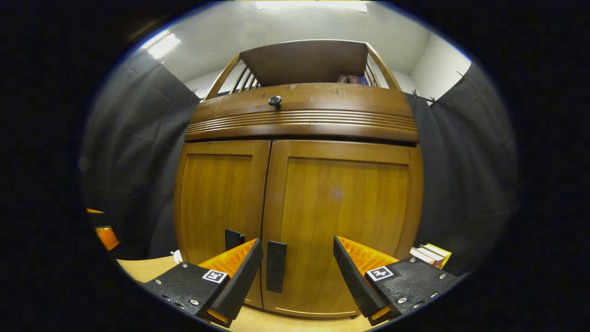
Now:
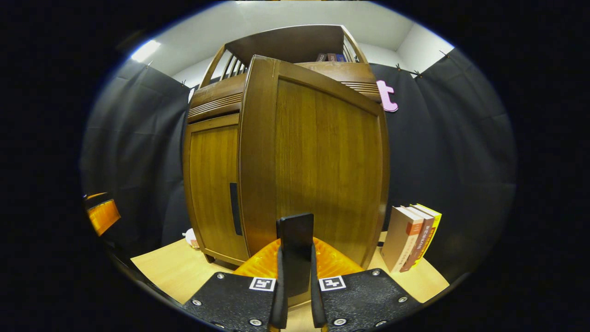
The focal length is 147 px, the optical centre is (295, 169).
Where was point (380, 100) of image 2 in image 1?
[414, 138]
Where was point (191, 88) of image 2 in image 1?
[200, 99]
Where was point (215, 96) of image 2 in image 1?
[219, 113]
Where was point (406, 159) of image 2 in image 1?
hidden
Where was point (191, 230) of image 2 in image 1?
[178, 252]
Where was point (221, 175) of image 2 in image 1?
[215, 212]
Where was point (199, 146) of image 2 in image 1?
[193, 172]
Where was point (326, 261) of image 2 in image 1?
on the gripper
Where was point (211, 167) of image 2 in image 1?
[205, 200]
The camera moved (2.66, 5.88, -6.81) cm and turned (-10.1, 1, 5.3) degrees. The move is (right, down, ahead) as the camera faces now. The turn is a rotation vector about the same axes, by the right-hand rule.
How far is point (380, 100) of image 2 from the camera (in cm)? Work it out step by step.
Same point in image 1: (414, 138)
Lens distortion: too large to triangulate
Depth by eye ~ 26.9 cm
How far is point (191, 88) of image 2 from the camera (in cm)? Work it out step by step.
Same point in image 1: (200, 99)
Lens distortion: too large to triangulate
Depth by eye ~ 98.0 cm
